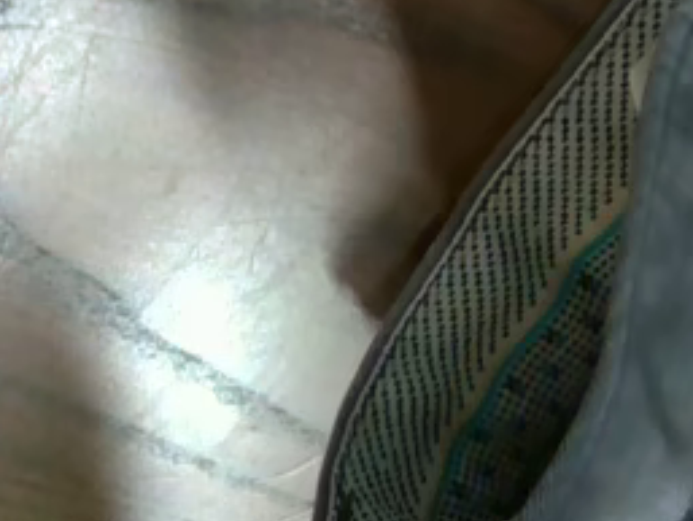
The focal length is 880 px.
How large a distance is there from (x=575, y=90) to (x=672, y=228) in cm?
2.7

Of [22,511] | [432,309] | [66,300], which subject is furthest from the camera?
[22,511]

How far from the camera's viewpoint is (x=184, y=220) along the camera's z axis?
0.130 metres

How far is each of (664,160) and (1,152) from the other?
3.53 inches

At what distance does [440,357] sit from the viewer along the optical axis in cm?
11.5

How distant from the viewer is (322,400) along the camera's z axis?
0.149m

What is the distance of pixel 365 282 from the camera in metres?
0.138

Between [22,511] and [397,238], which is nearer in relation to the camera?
[397,238]

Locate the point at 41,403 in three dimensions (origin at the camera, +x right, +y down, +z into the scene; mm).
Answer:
(-48, 23, 145)

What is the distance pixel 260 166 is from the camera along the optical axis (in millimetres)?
126

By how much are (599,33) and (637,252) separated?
0.031 m

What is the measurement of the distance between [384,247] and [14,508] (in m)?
0.081

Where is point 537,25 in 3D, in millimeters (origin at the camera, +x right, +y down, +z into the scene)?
(26, -32, 118)

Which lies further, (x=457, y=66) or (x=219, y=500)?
(x=219, y=500)

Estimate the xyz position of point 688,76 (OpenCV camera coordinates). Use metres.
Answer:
(0.047, -0.025, 0.116)

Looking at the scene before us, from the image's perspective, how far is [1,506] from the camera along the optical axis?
15.6cm

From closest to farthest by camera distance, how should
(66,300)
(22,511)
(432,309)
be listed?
1. (432,309)
2. (66,300)
3. (22,511)

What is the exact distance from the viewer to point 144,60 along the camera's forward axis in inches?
4.62

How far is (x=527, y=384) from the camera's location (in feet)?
0.390

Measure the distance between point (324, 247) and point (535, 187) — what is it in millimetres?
35

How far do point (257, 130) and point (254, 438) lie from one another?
2.23 inches

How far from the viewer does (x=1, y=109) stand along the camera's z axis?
11.9 centimetres
